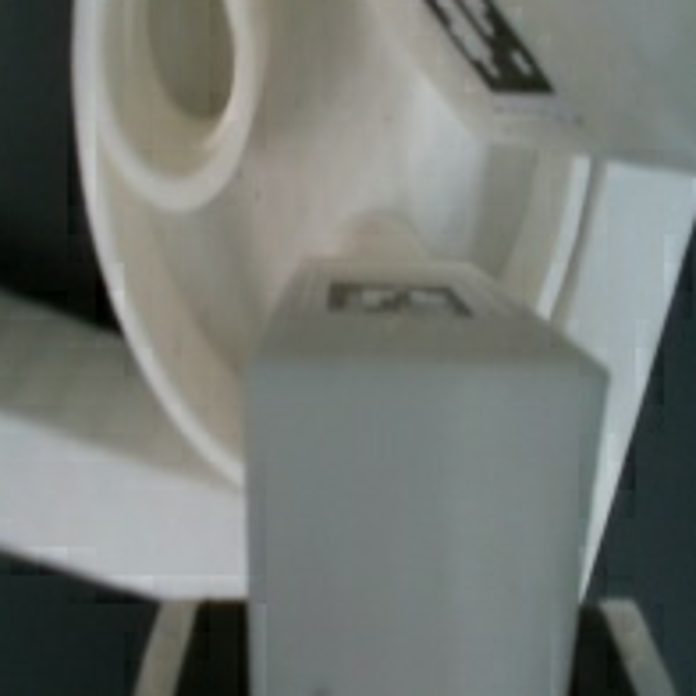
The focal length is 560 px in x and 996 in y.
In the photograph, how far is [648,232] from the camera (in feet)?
0.375

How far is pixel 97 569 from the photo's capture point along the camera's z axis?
0.135 metres

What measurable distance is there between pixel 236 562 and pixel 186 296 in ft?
0.124

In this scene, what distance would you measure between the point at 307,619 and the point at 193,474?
0.251 feet

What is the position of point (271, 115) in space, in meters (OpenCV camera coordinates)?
(-0.018, -0.031, 0.133)

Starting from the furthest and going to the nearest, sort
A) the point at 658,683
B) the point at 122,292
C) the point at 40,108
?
the point at 40,108 → the point at 122,292 → the point at 658,683

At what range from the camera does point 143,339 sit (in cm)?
12.1

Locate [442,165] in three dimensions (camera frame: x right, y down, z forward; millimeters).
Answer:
(23, -25, 134)

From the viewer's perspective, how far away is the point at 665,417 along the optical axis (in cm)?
16.0

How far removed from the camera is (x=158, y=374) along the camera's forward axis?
123 mm

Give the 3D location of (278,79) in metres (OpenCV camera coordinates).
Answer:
(-0.016, -0.035, 0.131)

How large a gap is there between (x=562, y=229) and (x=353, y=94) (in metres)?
0.050

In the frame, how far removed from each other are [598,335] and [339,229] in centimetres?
6.1

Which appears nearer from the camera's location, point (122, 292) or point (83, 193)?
point (122, 292)

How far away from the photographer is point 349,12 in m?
0.127

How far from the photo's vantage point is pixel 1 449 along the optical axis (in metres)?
0.128

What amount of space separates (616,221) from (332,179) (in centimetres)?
6.3

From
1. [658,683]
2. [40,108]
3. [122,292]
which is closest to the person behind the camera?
[658,683]

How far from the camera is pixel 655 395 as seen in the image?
15.8cm

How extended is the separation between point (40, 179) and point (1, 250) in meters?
0.017

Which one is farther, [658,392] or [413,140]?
[658,392]

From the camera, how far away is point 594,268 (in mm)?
117
